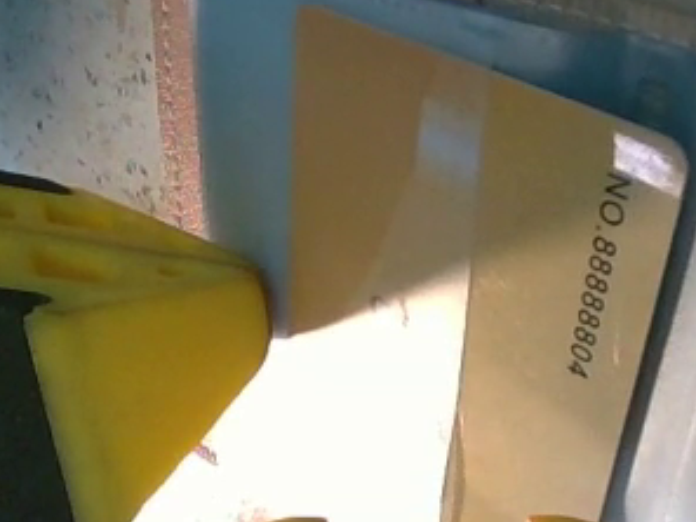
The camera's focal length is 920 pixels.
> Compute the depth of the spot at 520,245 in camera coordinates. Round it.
4 inches
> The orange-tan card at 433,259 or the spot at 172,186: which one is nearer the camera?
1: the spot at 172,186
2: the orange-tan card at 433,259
2: the orange-tan card at 433,259
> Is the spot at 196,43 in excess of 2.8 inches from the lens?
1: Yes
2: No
1: Yes
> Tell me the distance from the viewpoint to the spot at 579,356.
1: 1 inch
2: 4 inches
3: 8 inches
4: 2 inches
2: 4 inches
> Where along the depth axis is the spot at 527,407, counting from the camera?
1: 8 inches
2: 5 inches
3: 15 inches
2: 5 inches
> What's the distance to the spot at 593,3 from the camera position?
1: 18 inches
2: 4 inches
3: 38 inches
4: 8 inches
2: 4 inches
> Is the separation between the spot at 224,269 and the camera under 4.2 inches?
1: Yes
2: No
2: No
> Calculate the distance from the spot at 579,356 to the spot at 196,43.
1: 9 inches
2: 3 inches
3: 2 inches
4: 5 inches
2: 3 inches
